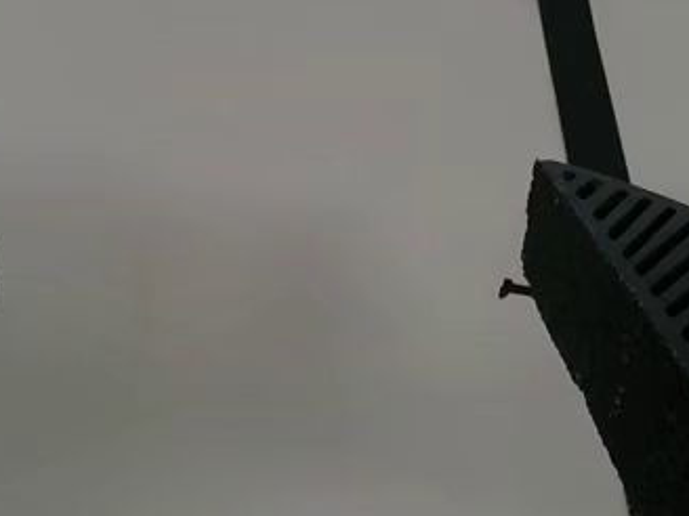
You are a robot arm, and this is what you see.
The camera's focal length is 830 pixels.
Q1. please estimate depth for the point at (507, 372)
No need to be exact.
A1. Estimated at 12 inches.

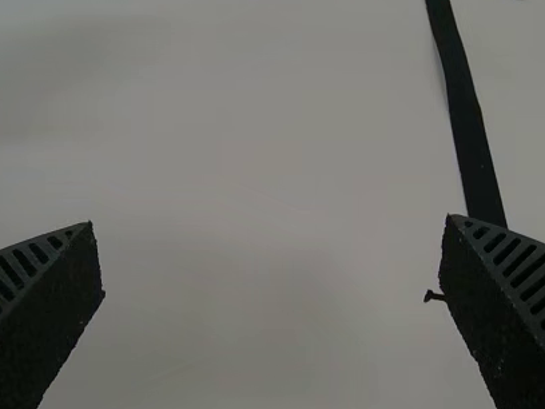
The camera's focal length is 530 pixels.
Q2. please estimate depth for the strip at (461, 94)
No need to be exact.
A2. Estimated at 16 inches.

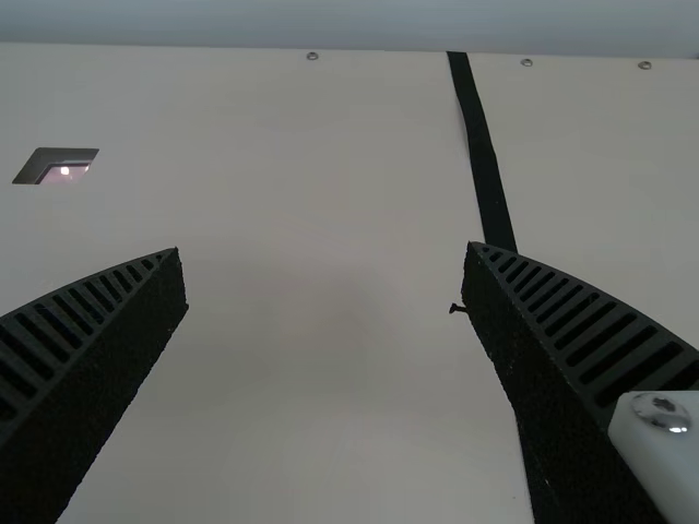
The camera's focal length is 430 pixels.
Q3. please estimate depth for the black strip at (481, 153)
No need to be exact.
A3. Estimated at 16 inches.

